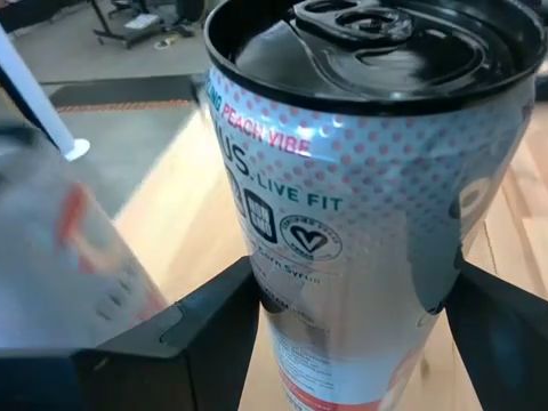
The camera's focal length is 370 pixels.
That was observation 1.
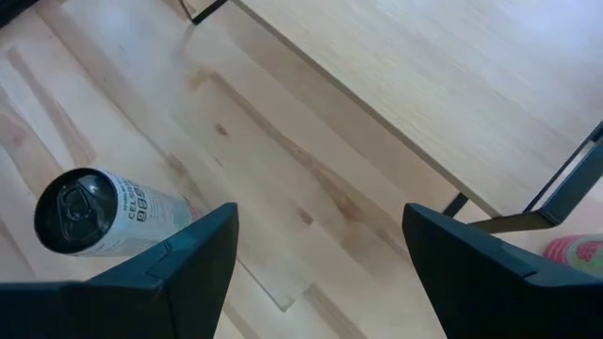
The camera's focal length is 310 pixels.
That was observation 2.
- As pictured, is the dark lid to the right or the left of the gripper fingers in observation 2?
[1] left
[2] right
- 1
